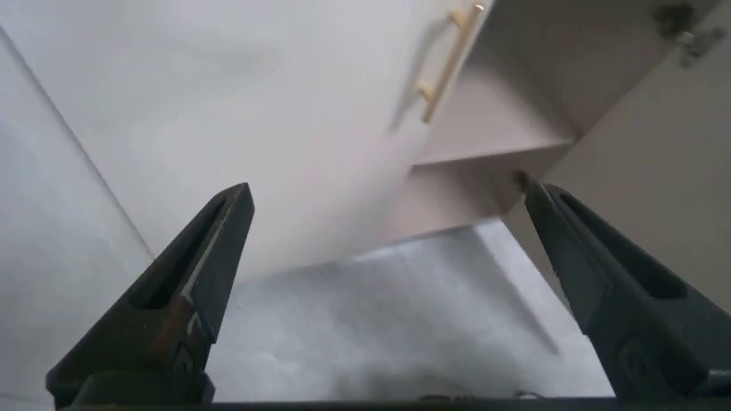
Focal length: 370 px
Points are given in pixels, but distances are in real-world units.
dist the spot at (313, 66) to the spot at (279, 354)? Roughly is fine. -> 0.67 m
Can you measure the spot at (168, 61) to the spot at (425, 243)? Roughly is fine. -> approx 0.85 m
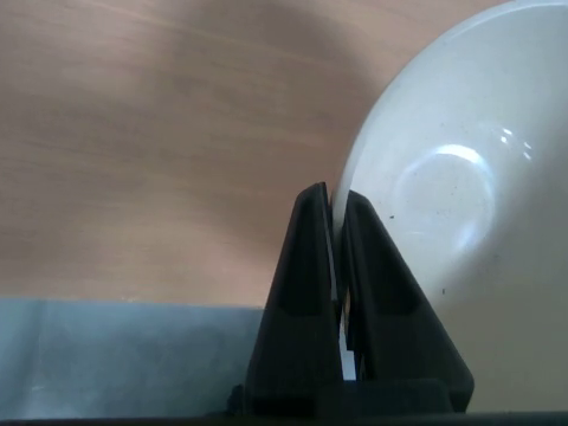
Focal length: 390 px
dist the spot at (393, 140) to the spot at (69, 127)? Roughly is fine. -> 0.15 m
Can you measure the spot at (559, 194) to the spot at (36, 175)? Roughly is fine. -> approx 0.24 m
